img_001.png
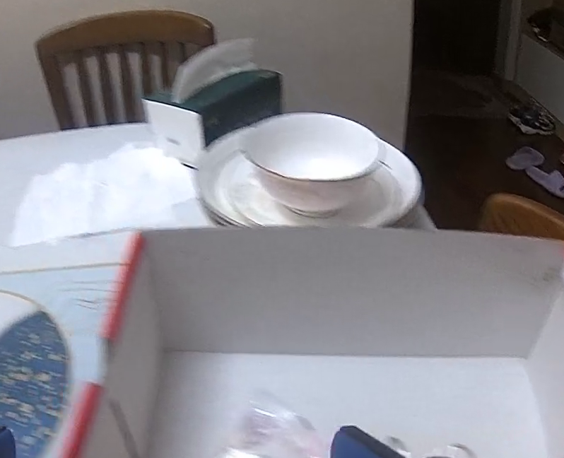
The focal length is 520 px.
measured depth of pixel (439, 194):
191.7 centimeters
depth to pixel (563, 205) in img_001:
190.6 centimeters
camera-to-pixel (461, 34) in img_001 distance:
276.5 centimeters
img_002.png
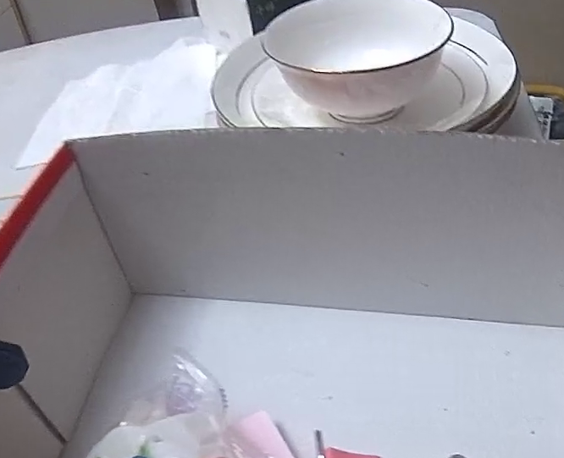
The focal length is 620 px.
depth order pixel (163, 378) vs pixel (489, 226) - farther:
Pixel (163, 378)
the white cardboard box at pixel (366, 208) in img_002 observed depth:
26.9 centimeters
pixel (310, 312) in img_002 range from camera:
31.7 centimeters
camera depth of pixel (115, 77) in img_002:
56.6 centimeters
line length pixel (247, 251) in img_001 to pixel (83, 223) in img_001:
24.8 centimeters
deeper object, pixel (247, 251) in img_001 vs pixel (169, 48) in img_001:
Pixel (169, 48) in img_001
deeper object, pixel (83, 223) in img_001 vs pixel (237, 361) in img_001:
Pixel (83, 223) in img_001
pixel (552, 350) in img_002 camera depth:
27.3 centimeters
